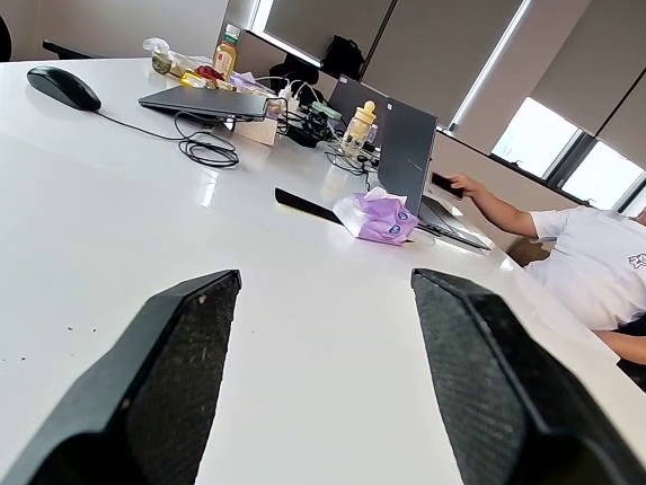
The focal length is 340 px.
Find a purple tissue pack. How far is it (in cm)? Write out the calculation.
Position in the image: (380, 217)
Edges: (334, 206), (416, 222)
Size in pixels = sqrt((416 - 334)^2 + (222 - 206)^2) = 84 px
True size: about 15.1 cm
Depth = focal length * true size / size in pixels = 340 * 15.1 / 84 = 61.1 cm
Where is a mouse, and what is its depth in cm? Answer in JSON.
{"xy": [63, 88], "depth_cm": 50.8}
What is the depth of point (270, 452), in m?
0.208
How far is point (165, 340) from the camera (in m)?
0.063
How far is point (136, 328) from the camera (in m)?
0.066
